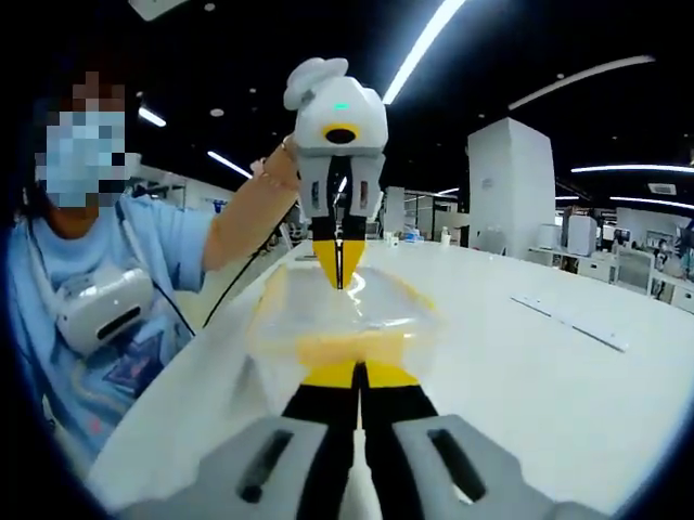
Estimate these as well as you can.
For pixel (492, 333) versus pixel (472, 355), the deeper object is pixel (492, 333).
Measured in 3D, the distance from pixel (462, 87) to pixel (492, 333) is 320.6 cm.
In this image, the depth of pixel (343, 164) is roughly 20.7 cm.
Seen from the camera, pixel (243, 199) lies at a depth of 29.8 cm.
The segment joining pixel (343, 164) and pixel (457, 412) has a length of 24.5 cm.
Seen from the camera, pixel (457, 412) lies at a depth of 14.3 cm.
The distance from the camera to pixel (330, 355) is 12.1 cm.
